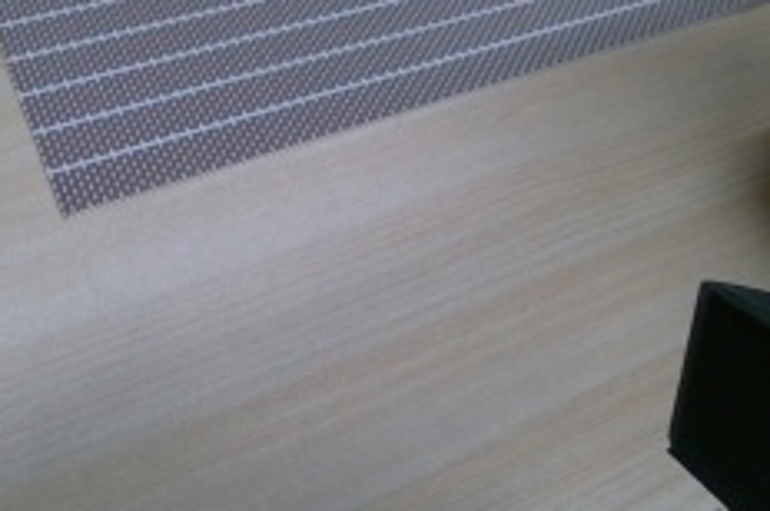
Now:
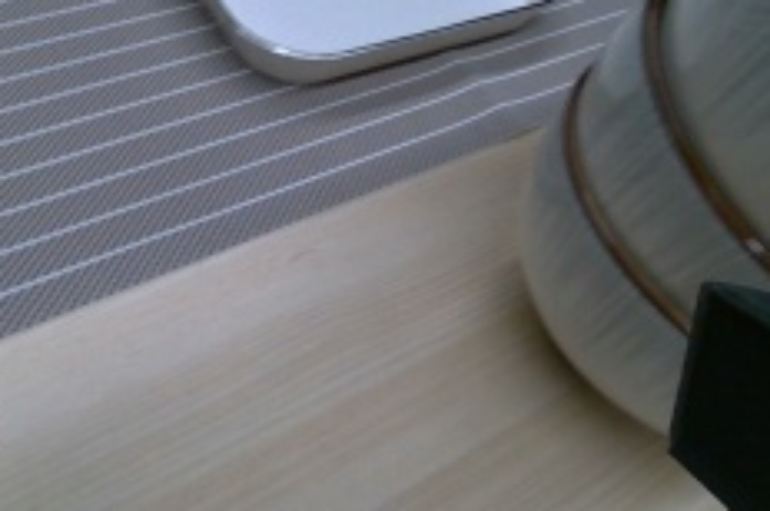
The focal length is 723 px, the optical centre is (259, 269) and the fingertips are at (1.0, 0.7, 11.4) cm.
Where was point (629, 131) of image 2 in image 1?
out of view
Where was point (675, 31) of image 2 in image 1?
out of view
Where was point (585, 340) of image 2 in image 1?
out of view
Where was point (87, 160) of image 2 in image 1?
[269, 8]
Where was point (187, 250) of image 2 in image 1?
[383, 102]
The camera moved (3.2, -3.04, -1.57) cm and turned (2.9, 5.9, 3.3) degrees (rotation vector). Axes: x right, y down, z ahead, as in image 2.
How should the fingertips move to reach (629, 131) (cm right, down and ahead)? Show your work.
Match in image 1: out of view, so can't triangulate
Depth by eye ≈ 14.7 cm
Right of the camera = (x − centre x) × depth ÷ focal length = (629 − 259) × 14.7 ÷ 723 = 7.5 cm
Down from the camera = (y − centre y) × depth ÷ focal length = (131 − 269) × 14.7 ÷ 723 = -2.8 cm
Offset = (right, down, depth) − fingertips = (7.5, -2.8, 14.7) − (1.0, 0.7, 11.4) = (6.5, -3.5, 3.3) cm
Would closing now pinch that exact spot? no
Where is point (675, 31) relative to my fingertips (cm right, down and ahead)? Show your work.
Match in image 1: out of view, so can't triangulate
Depth by eye ≈ 13.8 cm
Right of the camera = (x − centre x) × depth ÷ focal length = (675 − 259) × 13.8 ÷ 723 = 7.9 cm
Down from the camera = (y − centre y) × depth ÷ focal length = (31 − 269) × 13.8 ÷ 723 = -4.5 cm
Offset = (right, down, depth) − fingertips = (7.9, -4.5, 13.8) − (1.0, 0.7, 11.4) = (6.9, -5.2, 2.4) cm
Would closing now pinch that exact spot? no
